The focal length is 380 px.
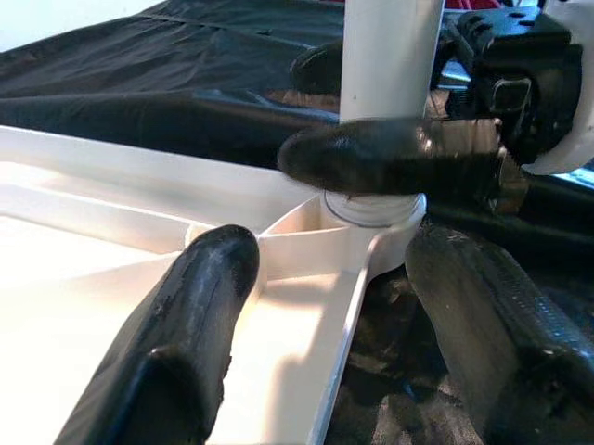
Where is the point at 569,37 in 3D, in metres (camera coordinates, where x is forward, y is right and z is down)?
(0.123, 0.089, -0.061)

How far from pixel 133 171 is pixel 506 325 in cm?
25.2

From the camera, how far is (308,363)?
0.16 m

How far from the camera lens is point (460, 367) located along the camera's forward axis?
0.238 feet

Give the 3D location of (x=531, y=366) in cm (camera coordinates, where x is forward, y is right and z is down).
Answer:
(5.7, 3.5, 2.1)

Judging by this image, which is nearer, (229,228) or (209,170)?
(229,228)

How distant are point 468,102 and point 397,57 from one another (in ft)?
0.13

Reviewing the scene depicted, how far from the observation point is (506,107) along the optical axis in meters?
0.13

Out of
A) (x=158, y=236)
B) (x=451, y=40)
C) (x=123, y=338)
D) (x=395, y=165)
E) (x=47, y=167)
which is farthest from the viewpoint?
(x=47, y=167)

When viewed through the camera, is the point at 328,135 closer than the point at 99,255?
Yes

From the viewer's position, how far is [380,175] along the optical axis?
123mm

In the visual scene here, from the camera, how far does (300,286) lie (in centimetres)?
19.1

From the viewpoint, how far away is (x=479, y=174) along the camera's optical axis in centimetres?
13.0

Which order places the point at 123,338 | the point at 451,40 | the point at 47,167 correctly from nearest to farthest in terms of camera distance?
the point at 123,338 → the point at 451,40 → the point at 47,167

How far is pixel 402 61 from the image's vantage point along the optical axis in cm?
13.3

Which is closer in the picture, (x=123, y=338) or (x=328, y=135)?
(x=123, y=338)

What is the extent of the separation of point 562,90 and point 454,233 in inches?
3.30

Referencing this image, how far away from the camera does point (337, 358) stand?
14.3 centimetres

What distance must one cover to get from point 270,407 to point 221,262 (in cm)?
9.5

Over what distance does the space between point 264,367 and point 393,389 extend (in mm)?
54

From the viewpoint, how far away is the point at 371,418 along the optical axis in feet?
0.47

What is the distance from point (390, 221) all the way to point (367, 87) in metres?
0.07

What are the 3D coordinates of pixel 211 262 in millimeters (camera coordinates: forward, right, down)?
(76, -18, 8)
